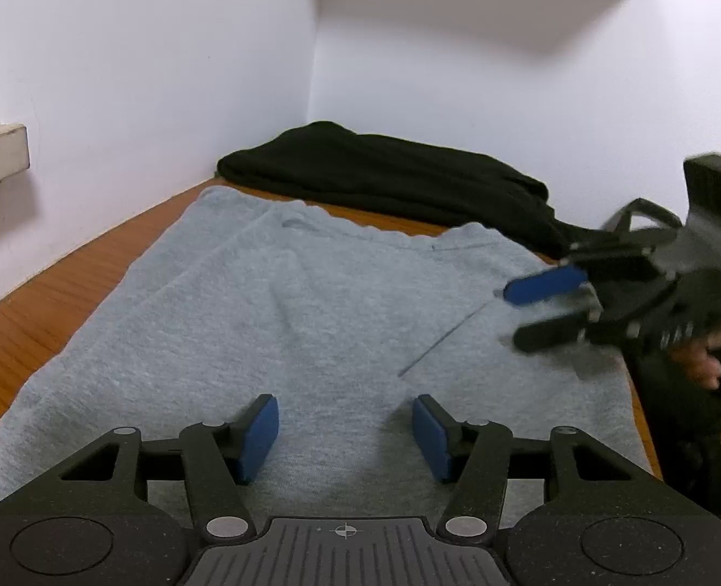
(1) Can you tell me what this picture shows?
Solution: A piece of grey fabric is spread out on a table with a dark cloth behind it, while a second gripper reaches in from the right and the camera's own gripper sits at the bottom.
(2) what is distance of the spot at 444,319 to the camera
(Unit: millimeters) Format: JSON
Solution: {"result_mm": 237}
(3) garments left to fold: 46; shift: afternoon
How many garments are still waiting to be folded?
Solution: There are 46 garments left to fold.
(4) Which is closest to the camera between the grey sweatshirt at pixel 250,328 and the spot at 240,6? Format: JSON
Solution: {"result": "grey sweatshirt at pixel 250,328"}
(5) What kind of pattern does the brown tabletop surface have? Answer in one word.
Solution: Woodgrain
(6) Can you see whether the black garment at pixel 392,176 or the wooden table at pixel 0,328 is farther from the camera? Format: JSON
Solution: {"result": "black garment"}
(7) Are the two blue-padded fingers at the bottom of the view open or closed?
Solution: Open, spread apart
